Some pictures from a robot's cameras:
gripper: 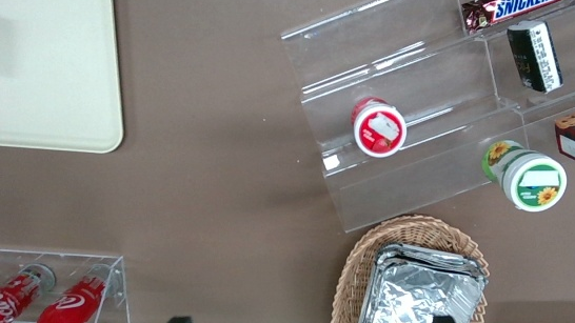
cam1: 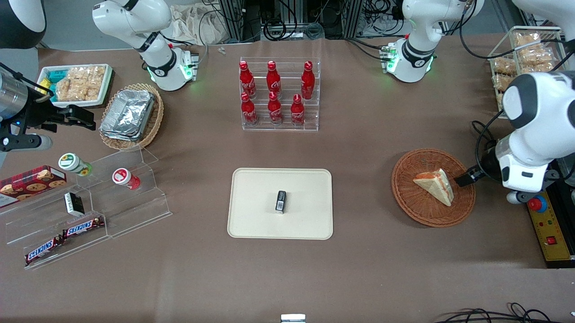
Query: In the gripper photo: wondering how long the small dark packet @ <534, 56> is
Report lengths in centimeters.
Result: 7.7 centimetres.
